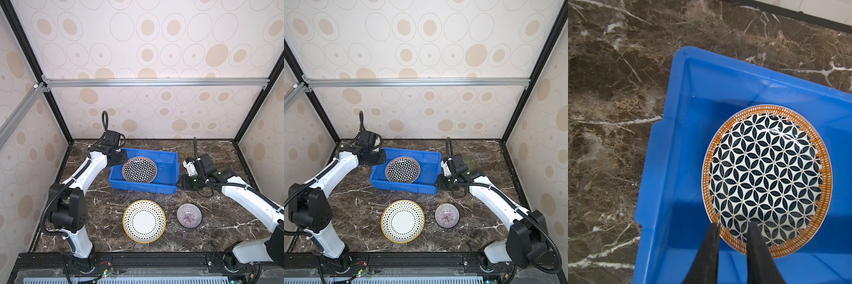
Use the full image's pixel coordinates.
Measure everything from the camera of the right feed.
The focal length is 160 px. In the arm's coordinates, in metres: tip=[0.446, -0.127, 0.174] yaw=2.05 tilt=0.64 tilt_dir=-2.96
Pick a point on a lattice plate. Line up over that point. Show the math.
Lattice plate: pixel (765, 177)
Where the gripper would land: (711, 196)
Error right in the image: about 0.085 m
Error up in the image: about 0.021 m
Image right, in the arm's axes = (cos(yaw), sin(yaw)) = (cos(2.05), sin(2.05)) = (-0.461, 0.887)
Image up, in the arm's axes = (-sin(yaw), cos(yaw)) = (-0.887, -0.461)
Move = error right * image right + error up * image up = 0.085 * (-0.461, 0.887) + 0.021 * (-0.887, -0.461) = (-0.058, 0.066) m
Target = tip + move = (0.446, -0.127) + (-0.058, 0.066) = (0.388, -0.061) m
Length of the move = sqrt((-0.058)^2 + 0.066^2) = 0.088 m
Lined up to begin with (within 0.02 m)? 0.088 >= 0.02, so no
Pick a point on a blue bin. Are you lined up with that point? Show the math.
Blue bin: pixel (665, 152)
Where the gripper would land: (711, 196)
Error right in the image: about -0.050 m
Error up in the image: about 0.049 m
Image right, in the arm's axes = (cos(yaw), sin(yaw)) = (cos(2.05), sin(2.05)) = (-0.461, 0.887)
Image up, in the arm's axes = (-sin(yaw), cos(yaw)) = (-0.887, -0.461)
Move = error right * image right + error up * image up = -0.050 * (-0.461, 0.887) + 0.049 * (-0.887, -0.461) = (-0.020, -0.067) m
Target = tip + move = (0.446, -0.127) + (-0.020, -0.067) = (0.426, -0.194) m
Length of the move = sqrt((-0.020)^2 + (-0.067)^2) = 0.070 m
Lined up (within 0.02 m)? 0.070 >= 0.02, so no
